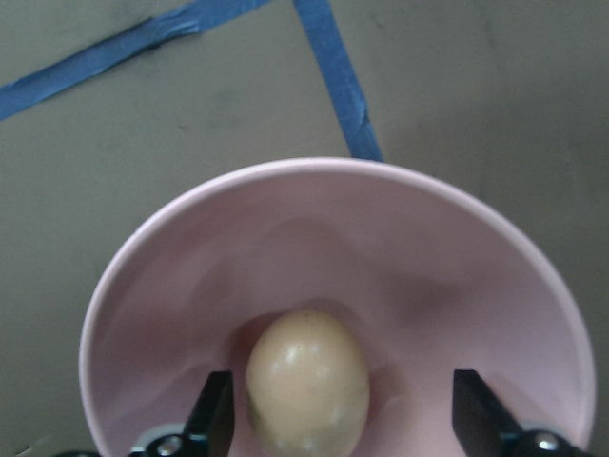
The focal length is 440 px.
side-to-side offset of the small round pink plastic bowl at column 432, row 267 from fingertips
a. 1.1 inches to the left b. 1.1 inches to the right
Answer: b.
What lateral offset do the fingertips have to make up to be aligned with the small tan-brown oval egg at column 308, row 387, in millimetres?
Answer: 12 millimetres to the left
